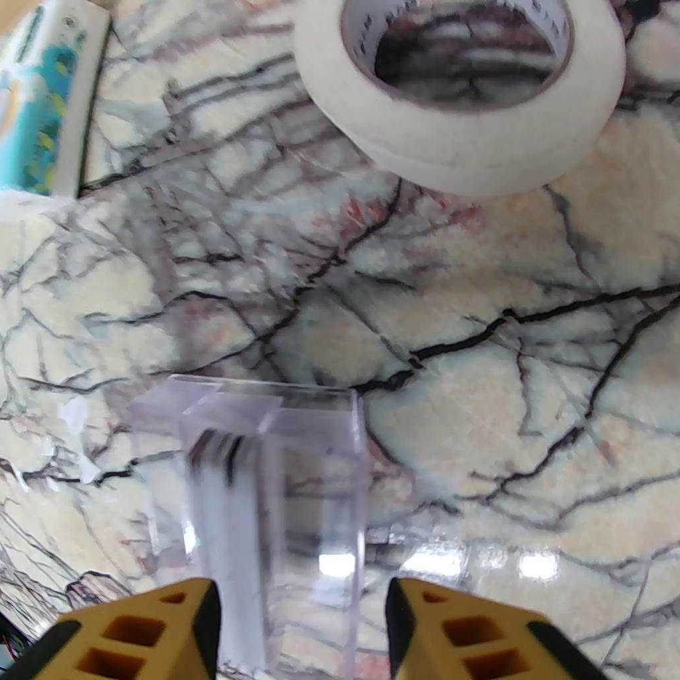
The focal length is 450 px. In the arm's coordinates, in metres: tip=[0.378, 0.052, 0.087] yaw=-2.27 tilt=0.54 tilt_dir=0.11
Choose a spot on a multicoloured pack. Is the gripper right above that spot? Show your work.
Multicoloured pack: at (25, 152)
Where the gripper would land: (400, 447)
Gap right in the image ≈ -0.182 m
Gap up in the image ≈ 0.140 m
Image right, in the arm's axes = (cos(yaw), sin(yaw)) = (cos(-2.27), sin(-2.27)) = (-0.644, -0.765)
Image up, in the arm's axes = (-sin(yaw), cos(yaw)) = (0.765, -0.644)
Move = gap right × image right + gap up × image up = -0.182 × (-0.644, -0.765) + 0.140 × (0.765, -0.644) = (0.224, 0.049) m
Target = tip + move = (0.378, 0.052) + (0.224, 0.049) = (0.602, 0.101) m
Length of the move = √(0.224² + 0.049²) = 0.229 m
Lined up (within 0.02 m)? 0.229 ≥ 0.02, so no
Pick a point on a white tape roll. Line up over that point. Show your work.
White tape roll: at (444, 147)
Where the gripper would land: (400, 447)
Gap right in the image ≈ 0.021 m
Gap up in the image ≈ 0.101 m
Image right, in the arm's axes = (cos(yaw), sin(yaw)) = (cos(-2.27), sin(-2.27)) = (-0.644, -0.765)
Image up, in the arm's axes = (-sin(yaw), cos(yaw)) = (0.765, -0.644)
Move = gap right × image right + gap up × image up = 0.021 × (-0.644, -0.765) + 0.101 × (0.765, -0.644) = (0.064, -0.081) m
Target = tip + move = (0.378, 0.052) + (0.064, -0.081) = (0.442, -0.029) m
Length of the move = √(0.064² + (-0.081)²) = 0.103 m
Lined up before moving (within 0.02 m)? 0.103 ≥ 0.02, so no
